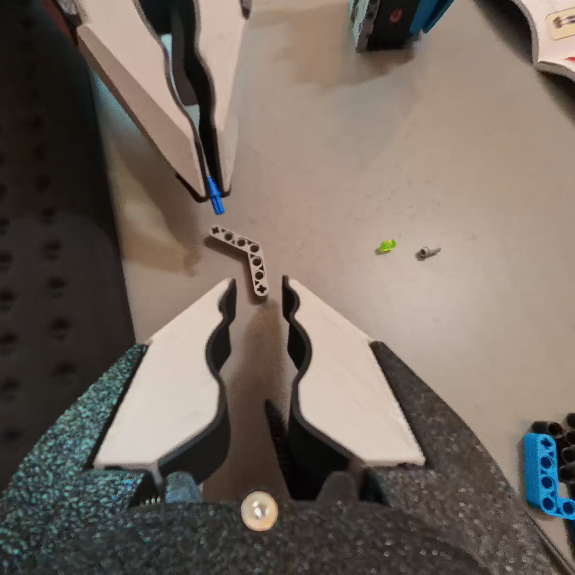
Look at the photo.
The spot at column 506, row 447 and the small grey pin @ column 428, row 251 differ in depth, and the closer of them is the spot at column 506, row 447.
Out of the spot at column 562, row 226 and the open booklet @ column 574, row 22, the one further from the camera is the open booklet @ column 574, row 22.
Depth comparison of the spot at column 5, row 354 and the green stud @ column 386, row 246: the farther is the green stud @ column 386, row 246.
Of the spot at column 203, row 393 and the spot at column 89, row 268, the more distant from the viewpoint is the spot at column 89, row 268.
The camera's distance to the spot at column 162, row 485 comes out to 5.8 cm.
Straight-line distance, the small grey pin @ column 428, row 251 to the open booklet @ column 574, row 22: 20.1 cm.
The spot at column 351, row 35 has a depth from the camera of 24.6 cm.
